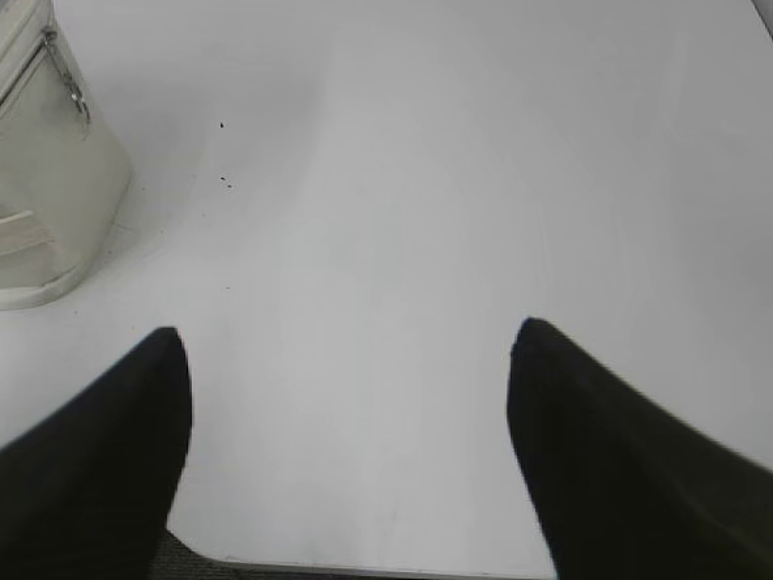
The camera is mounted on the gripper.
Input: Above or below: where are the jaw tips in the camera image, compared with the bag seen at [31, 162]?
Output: Below.
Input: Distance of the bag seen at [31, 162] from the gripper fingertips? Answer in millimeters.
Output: ~304 millimeters.
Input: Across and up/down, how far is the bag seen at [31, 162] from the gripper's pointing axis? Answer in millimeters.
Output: 172 millimeters to the left, then 34 millimeters down.
